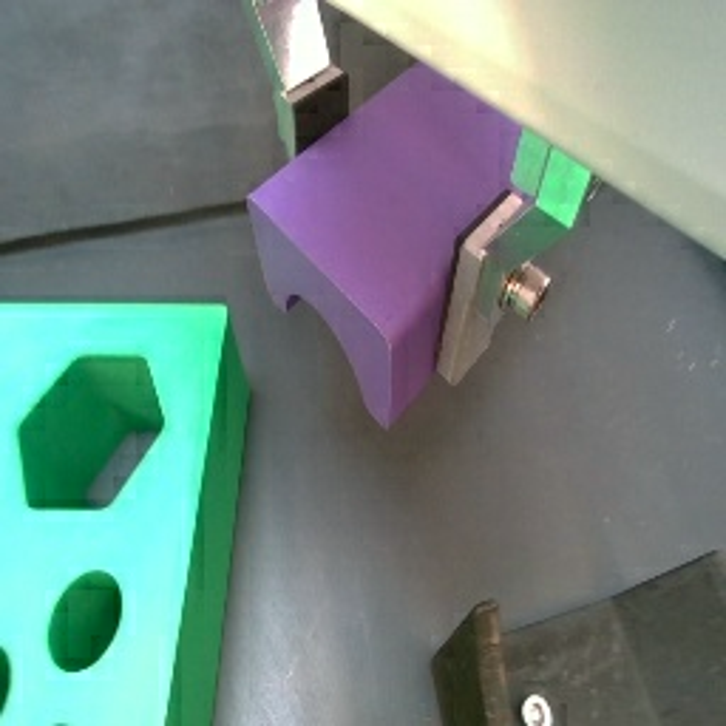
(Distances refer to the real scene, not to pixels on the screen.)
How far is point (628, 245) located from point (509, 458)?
14.4 centimetres

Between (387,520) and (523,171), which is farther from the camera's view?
(387,520)

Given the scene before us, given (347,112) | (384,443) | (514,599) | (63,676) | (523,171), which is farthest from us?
(384,443)

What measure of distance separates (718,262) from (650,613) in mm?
189

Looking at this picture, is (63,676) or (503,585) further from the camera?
(503,585)

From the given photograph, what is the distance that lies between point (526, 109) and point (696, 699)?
17.3 centimetres

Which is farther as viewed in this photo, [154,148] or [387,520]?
[154,148]

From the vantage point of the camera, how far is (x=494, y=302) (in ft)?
0.38

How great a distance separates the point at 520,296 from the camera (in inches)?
4.31

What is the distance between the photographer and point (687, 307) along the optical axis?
9.97 inches

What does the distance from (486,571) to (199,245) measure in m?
0.21

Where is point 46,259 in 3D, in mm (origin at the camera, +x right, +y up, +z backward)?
(-185, 48, -264)

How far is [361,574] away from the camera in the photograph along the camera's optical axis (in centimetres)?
18.9

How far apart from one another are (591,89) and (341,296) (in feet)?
0.23

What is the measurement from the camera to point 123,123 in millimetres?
257

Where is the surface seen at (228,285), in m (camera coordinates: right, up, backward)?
(-0.073, 0.035, -0.257)

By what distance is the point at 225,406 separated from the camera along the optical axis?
0.18m

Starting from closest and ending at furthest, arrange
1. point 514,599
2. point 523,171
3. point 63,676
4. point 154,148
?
point 523,171
point 63,676
point 514,599
point 154,148

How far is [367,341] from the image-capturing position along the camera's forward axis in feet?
0.40

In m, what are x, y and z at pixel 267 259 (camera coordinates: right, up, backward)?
(-0.029, 0.027, -0.150)

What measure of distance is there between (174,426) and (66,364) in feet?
0.17

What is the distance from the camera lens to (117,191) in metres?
0.26

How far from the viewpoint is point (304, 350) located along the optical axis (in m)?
0.24
